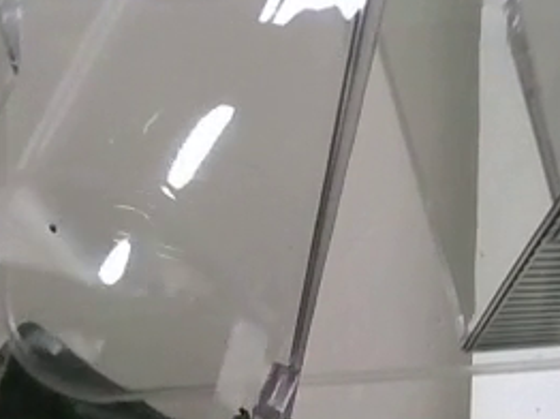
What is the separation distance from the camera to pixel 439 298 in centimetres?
81.3

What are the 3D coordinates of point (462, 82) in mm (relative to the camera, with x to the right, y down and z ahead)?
(163, -111, 767)

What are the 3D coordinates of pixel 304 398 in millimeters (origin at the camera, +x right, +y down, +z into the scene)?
(24, 188, 818)

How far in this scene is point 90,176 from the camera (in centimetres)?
27.7

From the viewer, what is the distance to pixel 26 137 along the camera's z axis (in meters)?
0.28

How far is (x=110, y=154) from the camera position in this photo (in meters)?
0.28

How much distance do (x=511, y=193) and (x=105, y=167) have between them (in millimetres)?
480

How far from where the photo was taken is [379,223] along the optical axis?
2.608 feet

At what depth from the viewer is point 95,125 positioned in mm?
280

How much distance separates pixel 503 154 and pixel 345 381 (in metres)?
0.27

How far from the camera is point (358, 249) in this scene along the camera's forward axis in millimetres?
796

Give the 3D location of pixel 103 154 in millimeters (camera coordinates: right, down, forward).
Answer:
(-57, -17, 278)

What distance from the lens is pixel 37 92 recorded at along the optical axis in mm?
283

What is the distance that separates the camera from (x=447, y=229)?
792 millimetres
